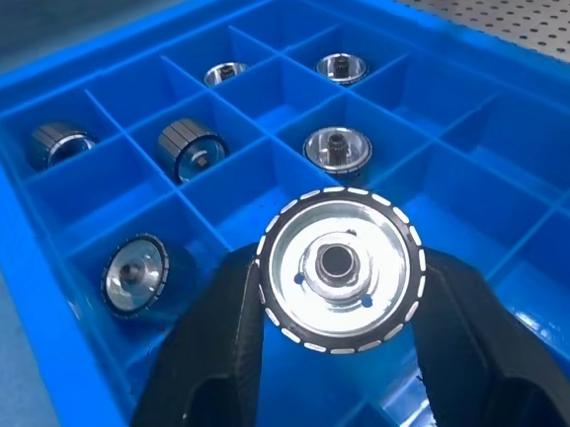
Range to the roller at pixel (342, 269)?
approx. 0.090 metres
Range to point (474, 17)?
approx. 0.335 metres
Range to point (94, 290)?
approx. 0.162 metres
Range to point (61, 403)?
approx. 0.101 metres
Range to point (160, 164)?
approx. 0.210 metres
